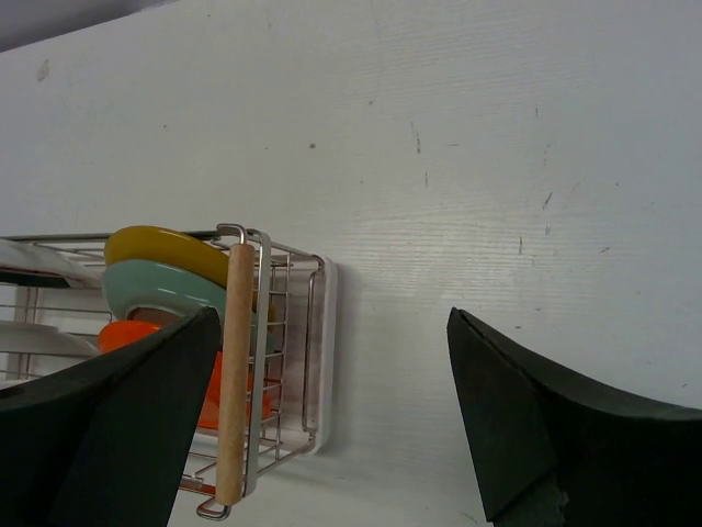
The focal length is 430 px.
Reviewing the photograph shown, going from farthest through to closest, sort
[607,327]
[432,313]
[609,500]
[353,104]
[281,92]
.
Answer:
[281,92] > [353,104] > [432,313] > [607,327] > [609,500]

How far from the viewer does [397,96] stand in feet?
1.373

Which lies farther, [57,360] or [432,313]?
[57,360]

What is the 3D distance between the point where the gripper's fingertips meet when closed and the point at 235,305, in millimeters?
112

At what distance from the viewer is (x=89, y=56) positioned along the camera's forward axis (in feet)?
1.931

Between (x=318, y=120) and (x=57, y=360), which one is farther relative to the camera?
(x=57, y=360)

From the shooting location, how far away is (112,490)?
0.274ft

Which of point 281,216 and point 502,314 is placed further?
point 281,216

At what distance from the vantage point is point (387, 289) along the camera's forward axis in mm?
400

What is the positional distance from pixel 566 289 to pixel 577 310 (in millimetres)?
18

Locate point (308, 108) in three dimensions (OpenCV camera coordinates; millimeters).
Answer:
(-45, -171, 452)

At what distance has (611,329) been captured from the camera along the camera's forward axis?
1.090 feet

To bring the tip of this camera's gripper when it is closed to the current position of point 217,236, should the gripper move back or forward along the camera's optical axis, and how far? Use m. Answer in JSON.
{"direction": "forward", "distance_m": 0.154}

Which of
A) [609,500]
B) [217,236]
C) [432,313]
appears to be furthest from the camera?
[432,313]

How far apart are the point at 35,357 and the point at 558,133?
64.3 cm

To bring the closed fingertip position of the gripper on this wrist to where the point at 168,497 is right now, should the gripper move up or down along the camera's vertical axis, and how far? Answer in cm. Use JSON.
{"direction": "down", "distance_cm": 4.2}

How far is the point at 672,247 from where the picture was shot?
324 mm

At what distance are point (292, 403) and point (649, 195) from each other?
0.346m

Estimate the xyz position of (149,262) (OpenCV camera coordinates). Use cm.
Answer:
(-14.4, -0.5, 30.5)

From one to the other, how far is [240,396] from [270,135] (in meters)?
0.313

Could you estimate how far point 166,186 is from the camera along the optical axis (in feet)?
1.674

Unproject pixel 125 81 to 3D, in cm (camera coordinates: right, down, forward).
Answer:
(-29.5, -24.6, 55.6)

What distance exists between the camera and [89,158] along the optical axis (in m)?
0.564

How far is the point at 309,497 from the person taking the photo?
1.319ft

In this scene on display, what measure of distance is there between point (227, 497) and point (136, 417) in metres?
0.167

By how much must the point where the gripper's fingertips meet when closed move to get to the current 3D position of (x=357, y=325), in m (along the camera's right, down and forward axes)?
(0.012, 0.036, 0.257)

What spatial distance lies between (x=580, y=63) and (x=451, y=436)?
1.105 feet
